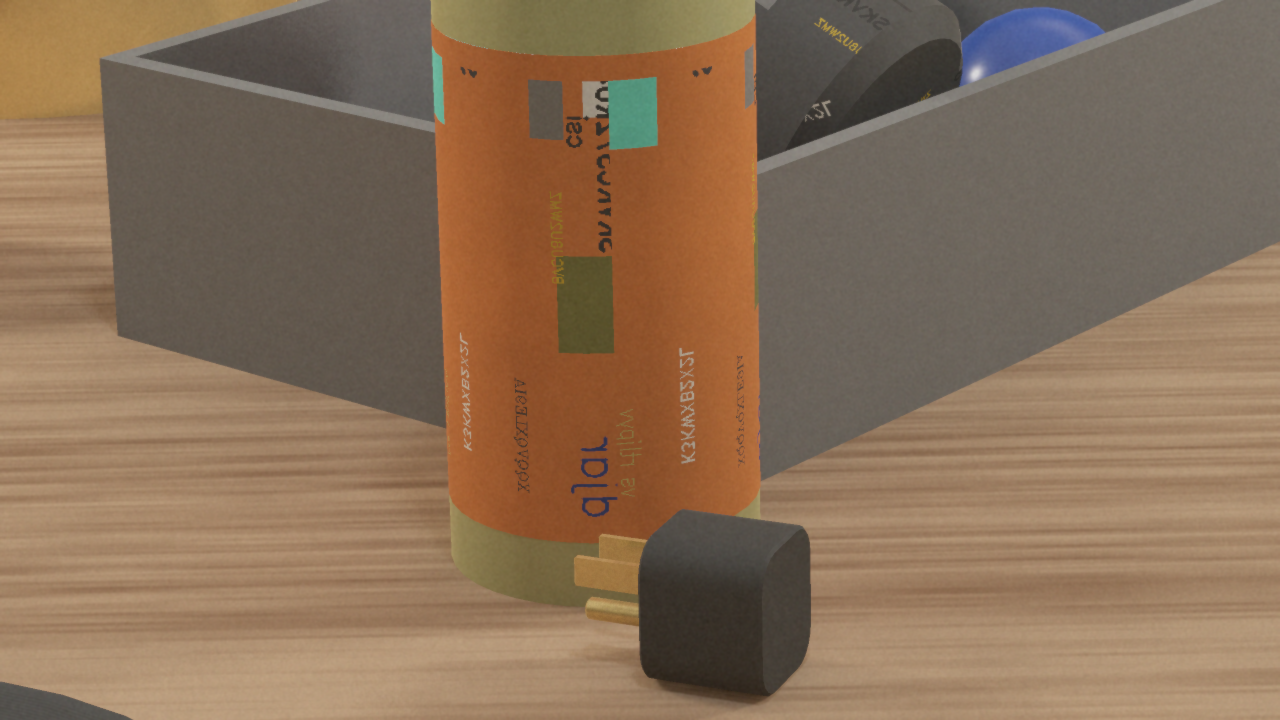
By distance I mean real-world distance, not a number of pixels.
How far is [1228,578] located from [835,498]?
99 millimetres

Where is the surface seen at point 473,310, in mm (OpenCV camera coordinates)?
(-36, -11, 868)

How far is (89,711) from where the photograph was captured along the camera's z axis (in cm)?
77.1

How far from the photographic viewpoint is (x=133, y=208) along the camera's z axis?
103.9 centimetres

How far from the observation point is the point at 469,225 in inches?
33.95

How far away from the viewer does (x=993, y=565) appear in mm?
896

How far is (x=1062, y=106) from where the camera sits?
1.015 m

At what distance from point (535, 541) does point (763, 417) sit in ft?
0.291

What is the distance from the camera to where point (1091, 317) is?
1046 mm

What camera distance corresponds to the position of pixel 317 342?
100.7 centimetres

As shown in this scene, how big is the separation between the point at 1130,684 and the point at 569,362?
0.136 m

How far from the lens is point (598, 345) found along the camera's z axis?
85.8 centimetres

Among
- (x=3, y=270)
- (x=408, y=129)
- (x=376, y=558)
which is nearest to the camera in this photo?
(x=376, y=558)

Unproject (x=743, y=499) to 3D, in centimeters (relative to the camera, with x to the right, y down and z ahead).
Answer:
(2.3, 3.1, 88.9)

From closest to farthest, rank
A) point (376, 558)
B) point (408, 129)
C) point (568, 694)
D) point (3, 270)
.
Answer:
point (568, 694), point (376, 558), point (408, 129), point (3, 270)

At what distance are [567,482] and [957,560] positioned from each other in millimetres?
93

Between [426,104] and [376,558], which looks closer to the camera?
[376,558]

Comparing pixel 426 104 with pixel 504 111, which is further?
pixel 426 104

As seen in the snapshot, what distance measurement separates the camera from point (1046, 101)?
1.009 metres

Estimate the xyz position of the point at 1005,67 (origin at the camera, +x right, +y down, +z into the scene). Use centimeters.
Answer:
(10.0, -8.0, 110.6)

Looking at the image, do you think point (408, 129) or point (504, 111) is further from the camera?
point (408, 129)

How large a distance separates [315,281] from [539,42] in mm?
181

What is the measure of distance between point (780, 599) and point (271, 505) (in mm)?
160
